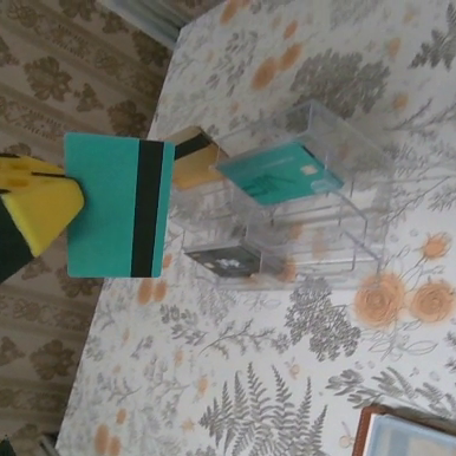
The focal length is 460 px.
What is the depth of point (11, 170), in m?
0.227
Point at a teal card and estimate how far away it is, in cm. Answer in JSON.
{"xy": [124, 174], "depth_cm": 23.9}
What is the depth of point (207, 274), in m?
0.513
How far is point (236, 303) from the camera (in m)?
0.460
